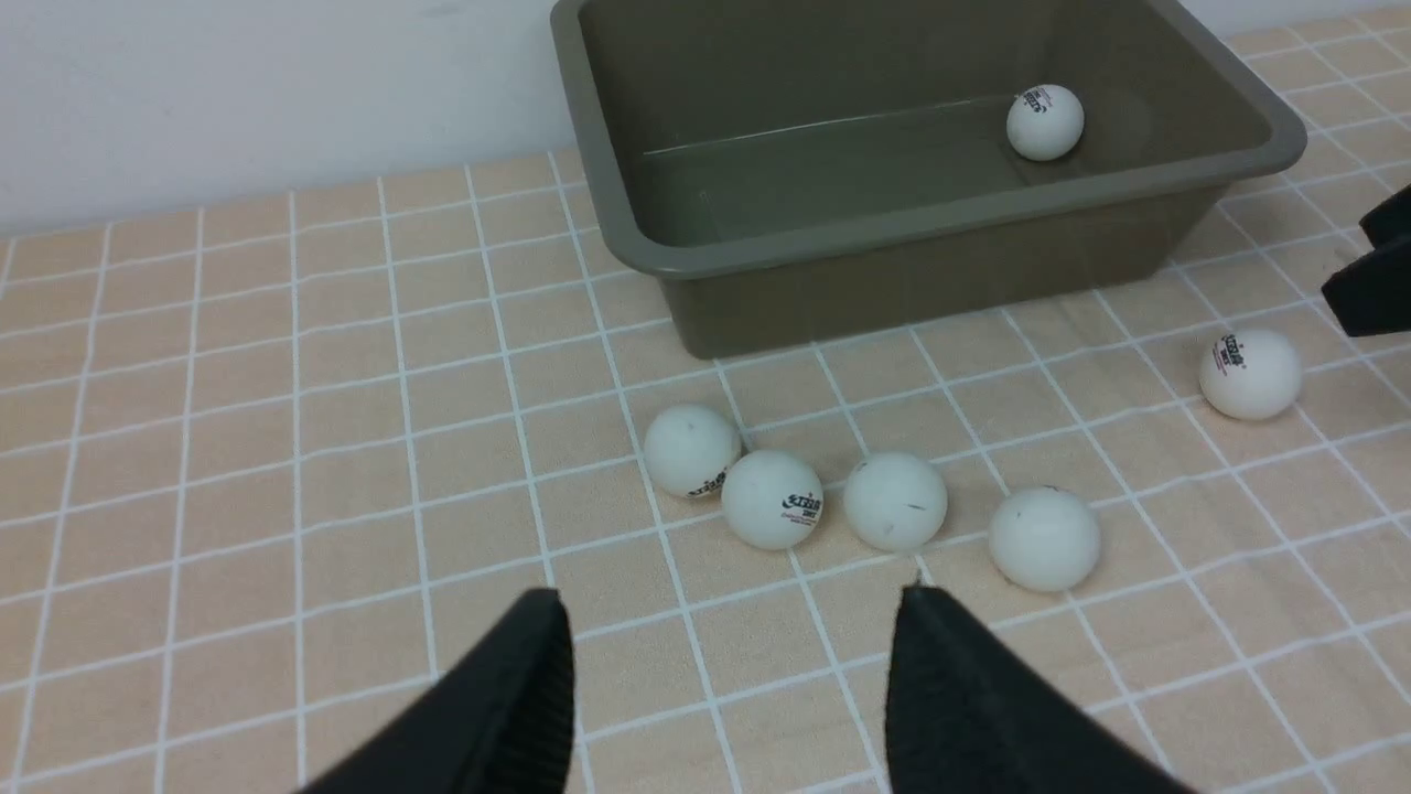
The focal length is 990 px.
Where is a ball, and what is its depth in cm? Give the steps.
Pixel: (894, 492)
Edges: (843, 502), (947, 502)
Span in pixels = 947 - 843 = 104 px
True span: about 3.9 cm
Depth = focal length * true span / span in pixels = 990 * 3.9 / 104 = 37.1 cm
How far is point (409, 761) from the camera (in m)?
0.08
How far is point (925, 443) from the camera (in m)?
0.43
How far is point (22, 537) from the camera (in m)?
0.41
